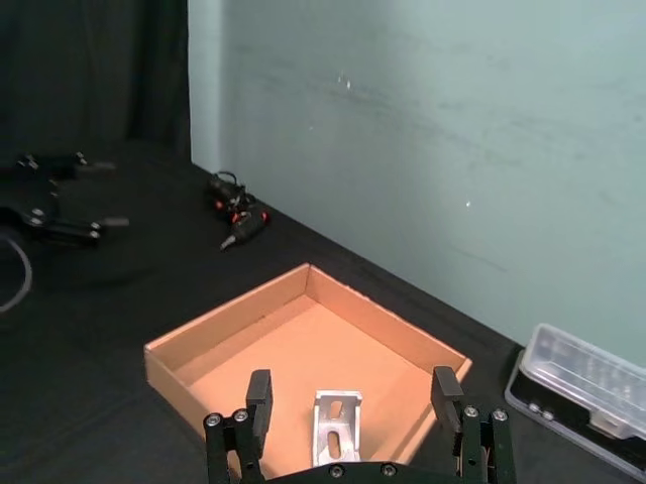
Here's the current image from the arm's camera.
Query: quick check: the spot at pixel (x=414, y=454) or the spot at pixel (x=284, y=317) closer to cam?
Result: The nearer one is the spot at pixel (x=414, y=454).
Query: Which one's further back, the spot at pixel (x=208, y=157) or the spot at pixel (x=512, y=287)?
Result: The spot at pixel (x=208, y=157) lies farther out.
Query: I'm wondering how far the spot at pixel (x=41, y=165) is from the spot at pixel (x=208, y=157). Answer in millimeters.
Result: Roughly 840mm in a straight line.
Query: What's the camera depth reading for the spot at pixel (x=41, y=165) (millimeters)?
Result: It's about 353mm away.
Query: Estimate depth: the spot at pixel (x=20, y=176). Answer in millimeters.
Result: 334mm, roughly.
Query: How far apart are the spot at pixel (x=284, y=317) and the spot at pixel (x=20, y=176) in real space, point to point (millimeters)?
Result: Best guess: 271mm.
Query: Depth to the spot at pixel (x=258, y=123), please. Answer in millimeters.
Result: That's 1035mm.
